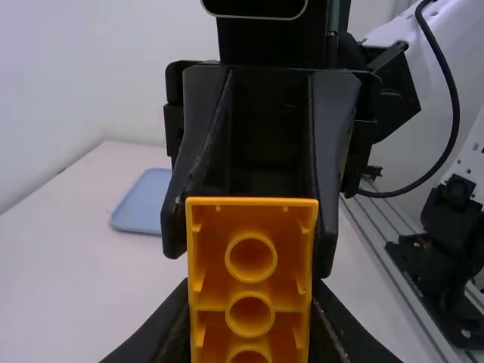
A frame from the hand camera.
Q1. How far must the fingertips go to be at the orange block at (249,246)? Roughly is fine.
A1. Around 0.02m, I'd say.

